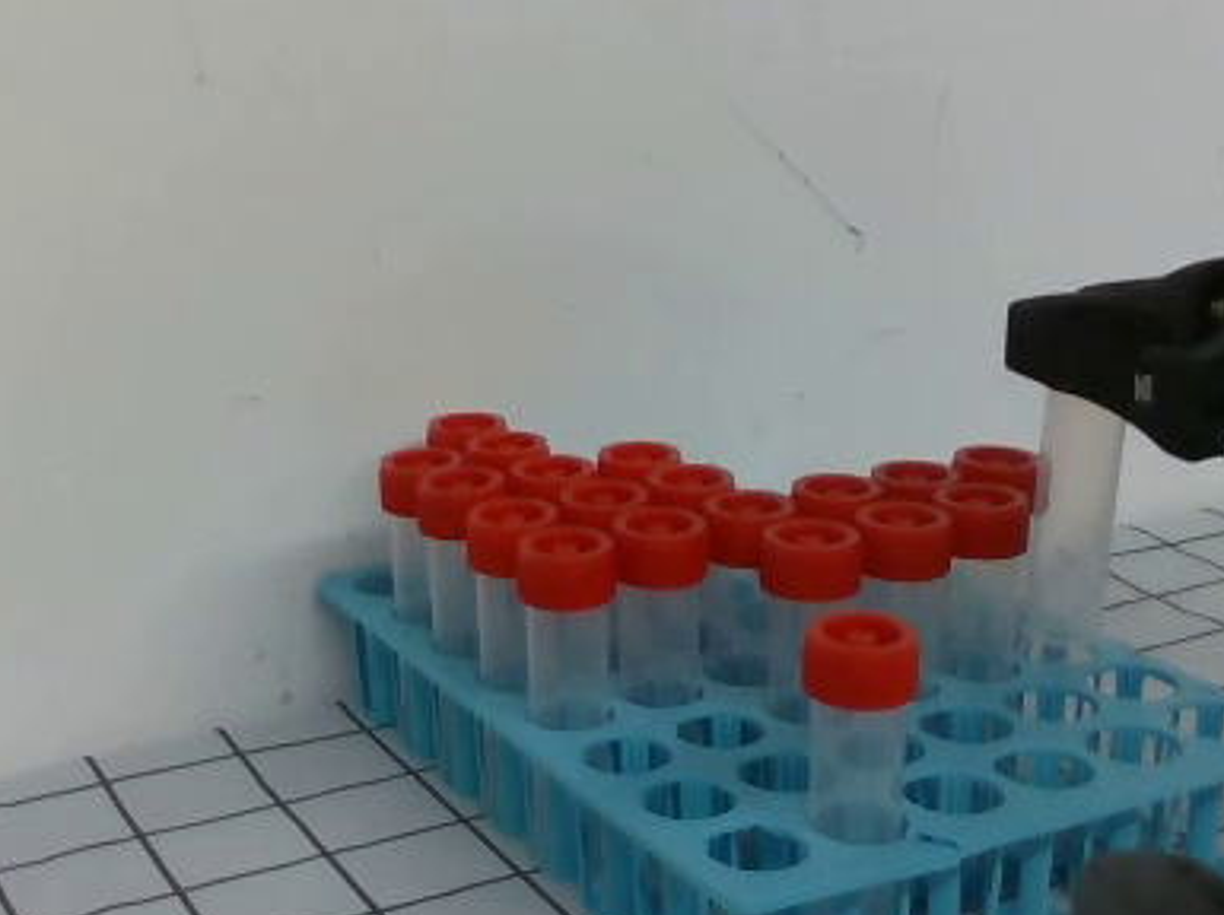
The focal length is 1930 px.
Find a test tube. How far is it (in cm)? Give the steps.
Location: (561, 557)
Edge pixels: (567, 525), (567, 729)
Span in pixels = 729 − 525 = 204 px
Real span ≈ 6.2 cm
Distance from the camera = focal length × real span ÷ span in pixels = 1930 × 6.2 ÷ 204 = 58.7 cm
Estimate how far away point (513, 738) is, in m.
0.574
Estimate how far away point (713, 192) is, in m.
0.716
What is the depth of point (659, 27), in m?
0.684
